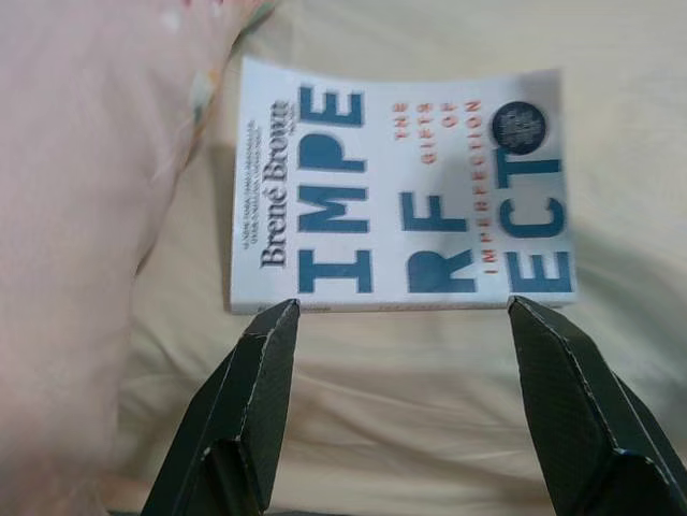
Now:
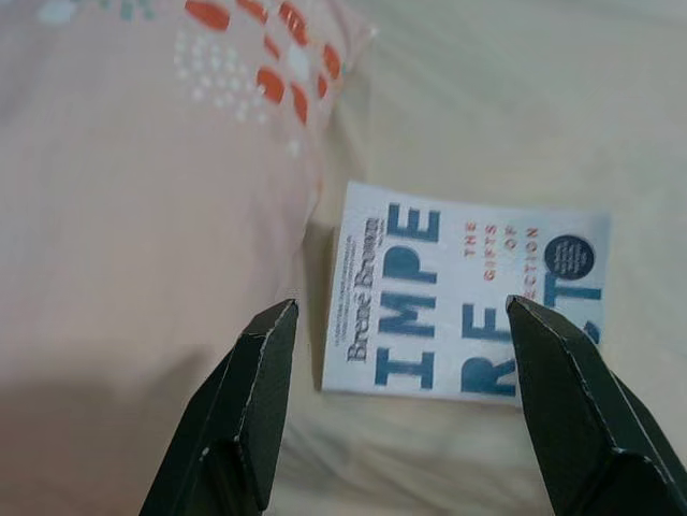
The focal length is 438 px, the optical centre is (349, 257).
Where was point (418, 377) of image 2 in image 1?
[353, 279]
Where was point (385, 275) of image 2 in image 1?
[302, 166]
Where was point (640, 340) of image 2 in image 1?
[614, 231]
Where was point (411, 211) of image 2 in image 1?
[327, 94]
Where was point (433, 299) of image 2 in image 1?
[363, 190]
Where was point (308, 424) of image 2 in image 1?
[216, 349]
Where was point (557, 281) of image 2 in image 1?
[509, 157]
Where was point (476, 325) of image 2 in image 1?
[418, 215]
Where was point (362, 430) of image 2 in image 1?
hidden
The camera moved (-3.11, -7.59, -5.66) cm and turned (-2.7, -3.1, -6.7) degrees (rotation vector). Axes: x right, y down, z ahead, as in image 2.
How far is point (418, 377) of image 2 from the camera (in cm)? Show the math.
In image 1: (353, 279)
Lens distortion: small
Without the rotation = (353, 279) rotated by (2.7, 3.1, 6.7) degrees = (375, 260)
Shift in y = 260 - 377 = -117 px
Pixels from centre = 260 - 257 = 3 px
Depth = (focal length · move down - pixels from centre · move ahead) / shift = (438 · (-7.59) - 3 · (-5.66)) / (-117) = (-3324.42 - (-16.98)) / (-117) = -3307.44 / (-117) = 28.3 cm
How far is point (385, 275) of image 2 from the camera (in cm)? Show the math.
In image 1: (302, 166)
Lens distortion: small
Without the rotation = (302, 166) rotated by (2.7, 3.1, 6.7) degrees = (338, 141)
Shift in y = 141 - 275 = -134 px
Pixels from centre = 141 - 257 = -116 px
Depth = (focal length · move down - pixels from centre · move ahead) / shift = (438 · (-7.59) - (-116) · (-5.66)) / (-134) = (-3324.42 - 656.56) / (-134) = -3980.98 / (-134) = 29.7 cm
